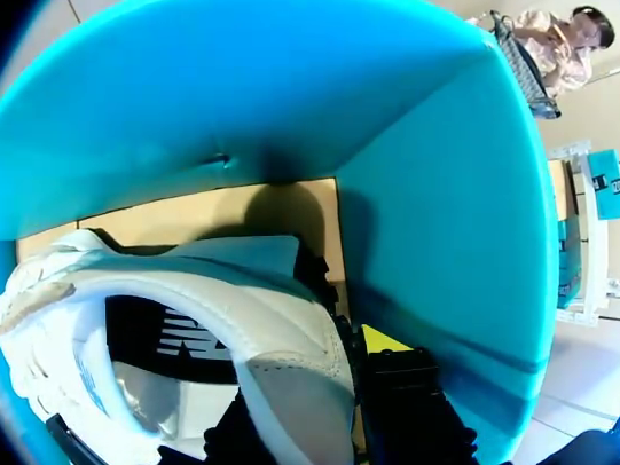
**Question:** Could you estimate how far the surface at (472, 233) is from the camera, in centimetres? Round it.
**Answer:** Approximately 5 cm.

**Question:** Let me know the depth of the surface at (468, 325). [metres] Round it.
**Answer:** Approximately 0.06 m.

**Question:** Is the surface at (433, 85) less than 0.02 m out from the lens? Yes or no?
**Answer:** No.

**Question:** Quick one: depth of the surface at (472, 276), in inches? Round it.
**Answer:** Approximately 2 in.

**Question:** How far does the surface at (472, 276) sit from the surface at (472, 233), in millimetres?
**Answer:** Approximately 13 mm.

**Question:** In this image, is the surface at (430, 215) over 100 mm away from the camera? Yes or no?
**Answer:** No.

